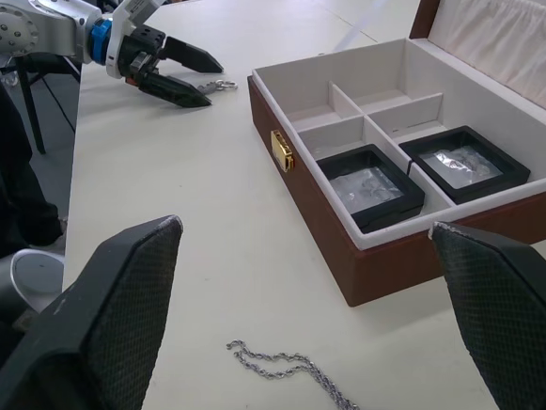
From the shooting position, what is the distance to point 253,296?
23.3 centimetres

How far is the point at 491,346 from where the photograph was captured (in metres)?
0.077

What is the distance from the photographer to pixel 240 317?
0.735ft

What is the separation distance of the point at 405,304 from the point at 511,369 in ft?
0.507

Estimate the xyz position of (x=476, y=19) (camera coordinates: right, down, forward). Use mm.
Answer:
(177, -161, 310)

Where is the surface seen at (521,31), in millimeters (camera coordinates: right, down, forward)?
(192, -135, 276)

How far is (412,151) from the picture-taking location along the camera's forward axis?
282 mm

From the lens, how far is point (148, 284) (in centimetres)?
7.7

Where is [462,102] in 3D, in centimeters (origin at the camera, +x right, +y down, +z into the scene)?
(16.3, -8.8, 30.9)

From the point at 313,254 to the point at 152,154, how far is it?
0.191 metres

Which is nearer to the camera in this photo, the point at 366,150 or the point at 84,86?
the point at 366,150

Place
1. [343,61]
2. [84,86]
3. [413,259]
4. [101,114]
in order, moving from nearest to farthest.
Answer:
[413,259] < [343,61] < [101,114] < [84,86]

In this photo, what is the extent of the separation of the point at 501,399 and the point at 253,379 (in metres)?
0.147

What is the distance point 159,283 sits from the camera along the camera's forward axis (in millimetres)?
83

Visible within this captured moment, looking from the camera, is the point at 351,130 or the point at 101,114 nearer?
the point at 351,130

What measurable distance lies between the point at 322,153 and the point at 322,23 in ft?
1.111

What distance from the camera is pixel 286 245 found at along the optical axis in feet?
0.855

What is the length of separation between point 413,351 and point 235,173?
196mm

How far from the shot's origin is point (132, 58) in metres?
0.393

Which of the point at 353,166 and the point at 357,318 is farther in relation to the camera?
the point at 353,166

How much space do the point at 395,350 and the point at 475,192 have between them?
4.80 inches

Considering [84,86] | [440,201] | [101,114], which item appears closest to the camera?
[440,201]

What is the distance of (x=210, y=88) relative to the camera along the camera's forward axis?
0.426 m
